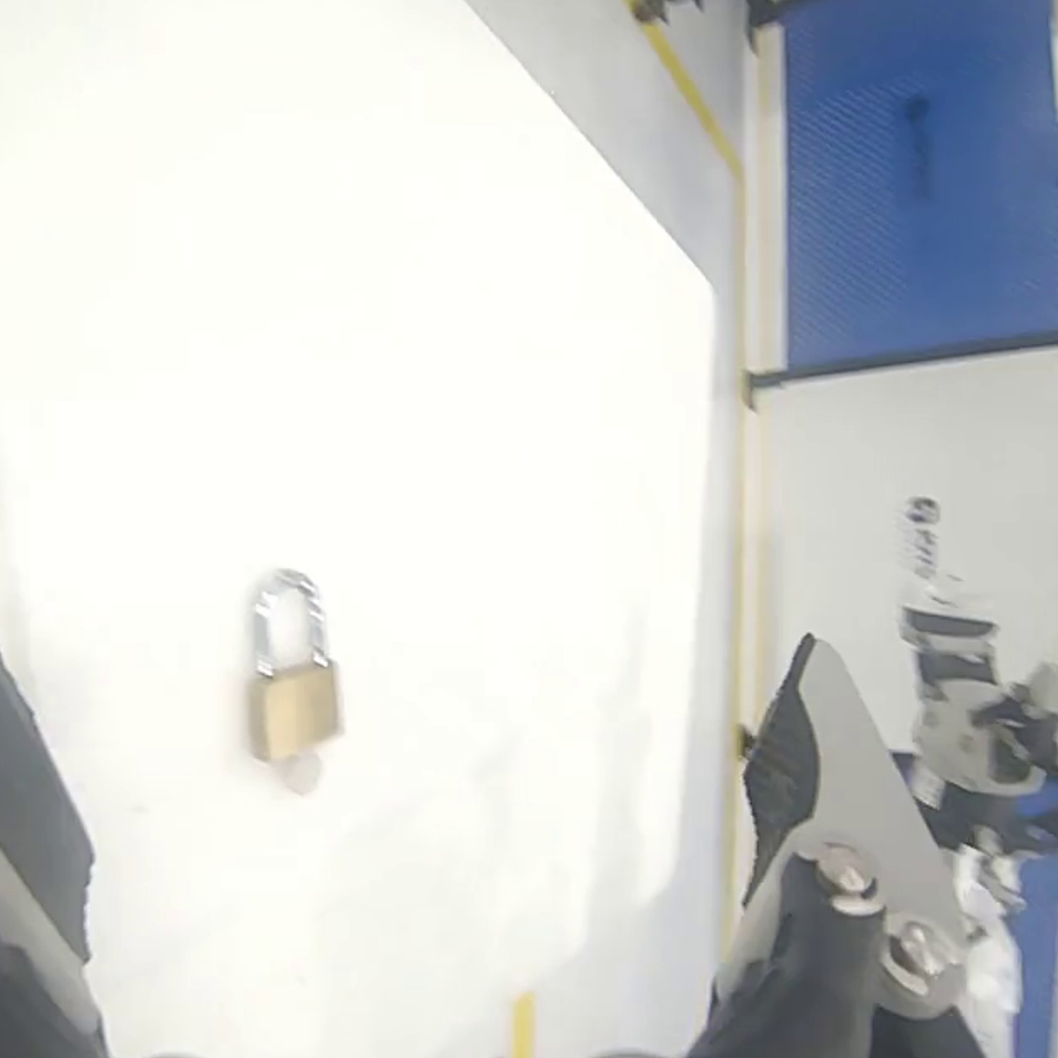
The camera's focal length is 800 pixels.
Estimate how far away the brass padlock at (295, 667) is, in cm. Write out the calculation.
Actual span ≈ 7.9 cm
Opposite edges: (295, 572), (295, 756)
Apparent span = 756 − 572 = 184 px
Depth = focal length × actual span ÷ apparent span = 800 × 7.9 ÷ 184 = 34.3 cm
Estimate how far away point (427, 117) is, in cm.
40.6
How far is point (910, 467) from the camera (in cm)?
273.2
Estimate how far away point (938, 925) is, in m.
0.08
